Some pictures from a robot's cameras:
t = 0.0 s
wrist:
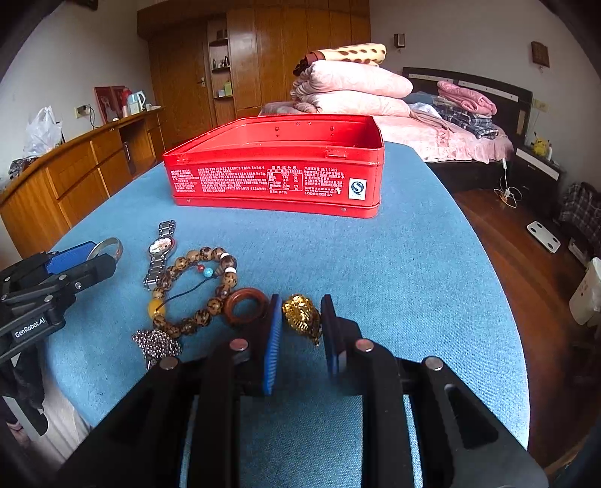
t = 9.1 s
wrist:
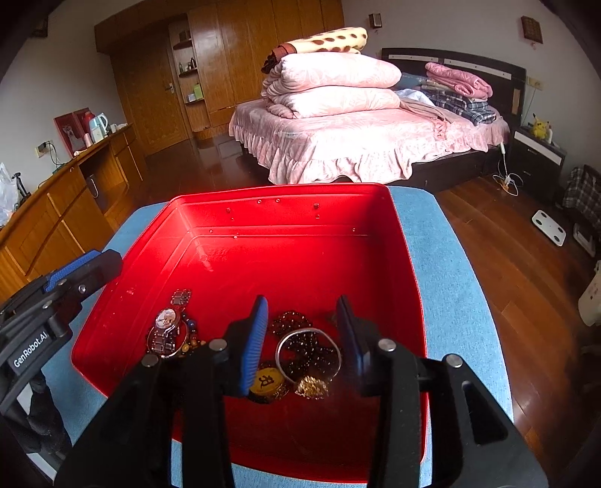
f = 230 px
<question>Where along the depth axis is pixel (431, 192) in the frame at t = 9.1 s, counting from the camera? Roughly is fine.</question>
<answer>Looks like 1143 millimeters.</answer>
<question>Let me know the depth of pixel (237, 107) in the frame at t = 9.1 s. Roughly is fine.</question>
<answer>Approximately 1736 millimeters.</answer>
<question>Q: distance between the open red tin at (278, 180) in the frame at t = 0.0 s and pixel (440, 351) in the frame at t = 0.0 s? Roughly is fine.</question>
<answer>It comes to 190 millimeters.</answer>
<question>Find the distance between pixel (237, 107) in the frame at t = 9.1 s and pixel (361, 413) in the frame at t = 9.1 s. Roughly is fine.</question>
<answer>2191 millimeters or so.</answer>
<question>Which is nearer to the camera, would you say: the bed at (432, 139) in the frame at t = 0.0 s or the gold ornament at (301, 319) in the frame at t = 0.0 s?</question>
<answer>The gold ornament is the nearer one.</answer>
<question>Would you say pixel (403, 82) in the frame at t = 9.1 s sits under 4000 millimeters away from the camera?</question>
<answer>yes</answer>
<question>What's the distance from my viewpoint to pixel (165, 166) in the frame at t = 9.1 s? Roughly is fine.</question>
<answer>I'd say 2348 millimeters.</answer>
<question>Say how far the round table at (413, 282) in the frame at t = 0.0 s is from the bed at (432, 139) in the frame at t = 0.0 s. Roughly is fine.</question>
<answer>roughly 1266 millimeters</answer>
